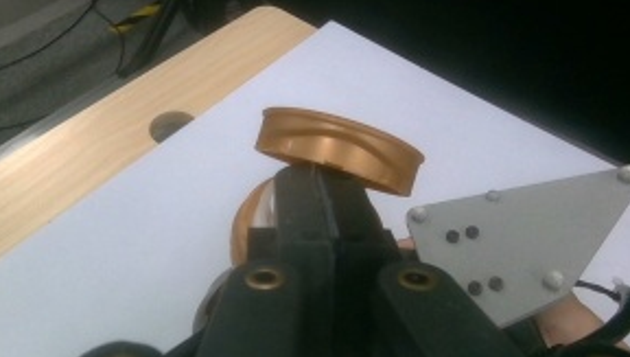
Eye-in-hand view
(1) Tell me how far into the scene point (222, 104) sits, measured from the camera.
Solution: approx. 18.7 inches
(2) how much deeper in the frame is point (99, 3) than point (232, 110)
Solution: approx. 46.6 inches
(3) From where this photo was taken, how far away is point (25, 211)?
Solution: approx. 15.2 inches
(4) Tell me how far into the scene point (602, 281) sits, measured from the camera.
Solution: approx. 16.4 inches
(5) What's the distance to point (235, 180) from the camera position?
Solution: approx. 16.5 inches
